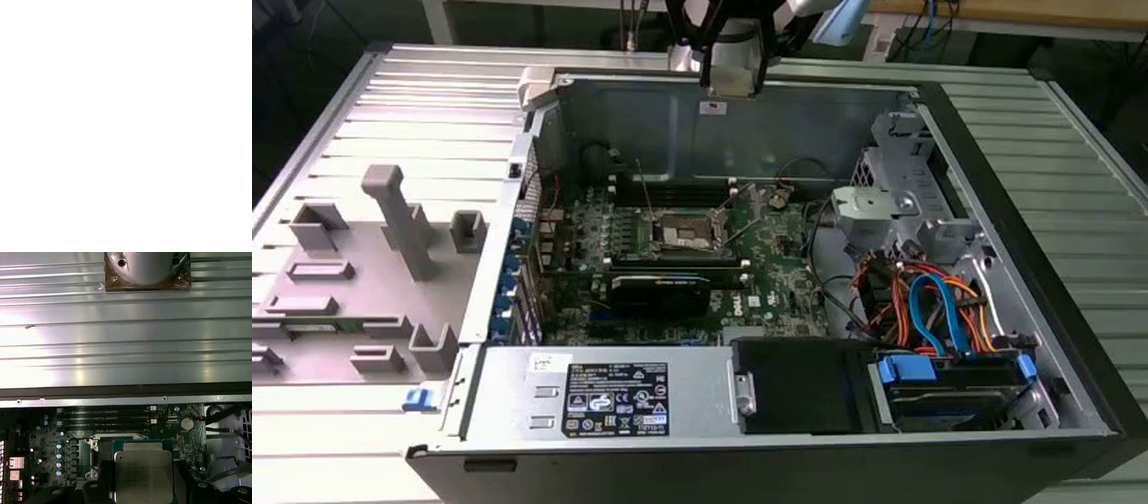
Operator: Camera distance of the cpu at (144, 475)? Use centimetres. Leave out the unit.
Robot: 14.2
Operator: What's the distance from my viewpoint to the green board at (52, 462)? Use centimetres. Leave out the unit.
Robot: 33.2
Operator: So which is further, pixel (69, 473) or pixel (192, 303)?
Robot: pixel (192, 303)
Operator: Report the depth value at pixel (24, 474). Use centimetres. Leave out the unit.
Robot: 31.9
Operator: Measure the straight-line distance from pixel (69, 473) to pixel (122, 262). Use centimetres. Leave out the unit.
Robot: 36.7
